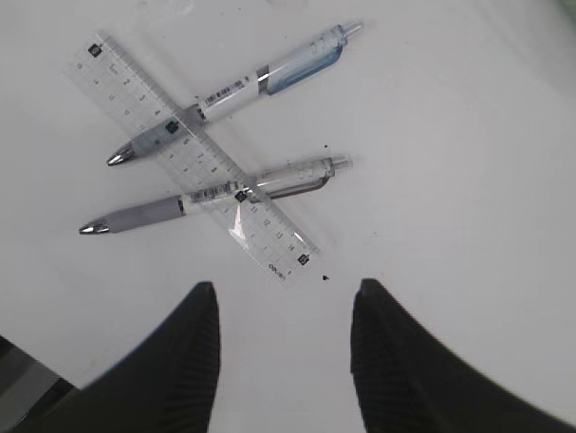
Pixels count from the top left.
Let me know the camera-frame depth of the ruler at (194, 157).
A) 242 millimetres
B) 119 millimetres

A

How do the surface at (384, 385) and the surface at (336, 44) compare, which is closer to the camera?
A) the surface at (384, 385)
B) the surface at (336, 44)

A

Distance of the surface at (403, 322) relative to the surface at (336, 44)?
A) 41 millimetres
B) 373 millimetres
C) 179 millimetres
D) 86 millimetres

C

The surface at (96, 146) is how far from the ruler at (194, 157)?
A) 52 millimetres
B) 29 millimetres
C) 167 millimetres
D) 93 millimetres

A

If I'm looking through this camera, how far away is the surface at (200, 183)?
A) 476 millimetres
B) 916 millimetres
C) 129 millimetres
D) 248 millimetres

D

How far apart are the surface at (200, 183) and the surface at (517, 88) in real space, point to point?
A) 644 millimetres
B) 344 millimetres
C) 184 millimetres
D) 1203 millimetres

C

